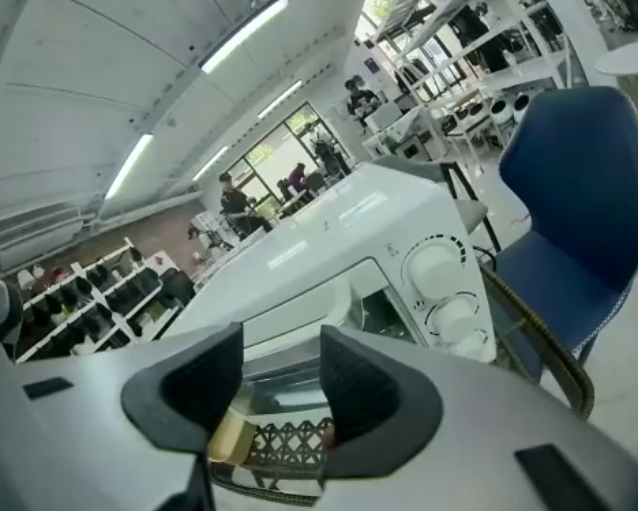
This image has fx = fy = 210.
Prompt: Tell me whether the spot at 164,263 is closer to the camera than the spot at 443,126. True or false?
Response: False

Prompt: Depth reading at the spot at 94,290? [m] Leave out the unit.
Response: 1.67

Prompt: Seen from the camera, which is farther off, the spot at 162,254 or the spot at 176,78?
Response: spot at 162,254

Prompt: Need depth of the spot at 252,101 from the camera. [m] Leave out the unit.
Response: 3.23

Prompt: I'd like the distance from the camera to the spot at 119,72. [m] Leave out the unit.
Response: 0.88

